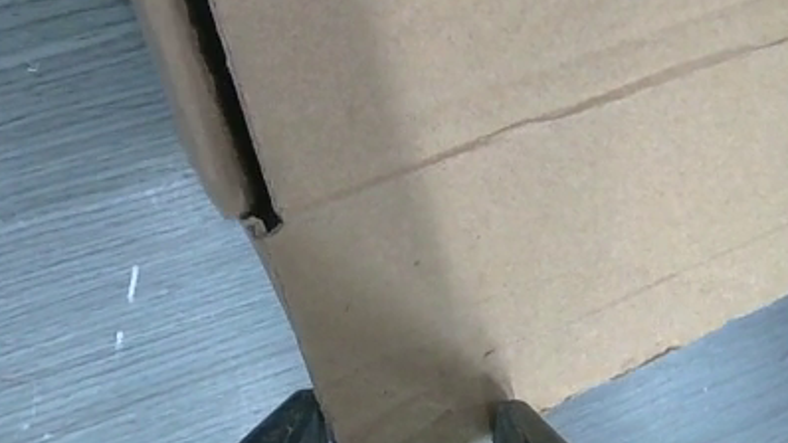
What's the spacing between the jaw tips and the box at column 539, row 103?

6 centimeters

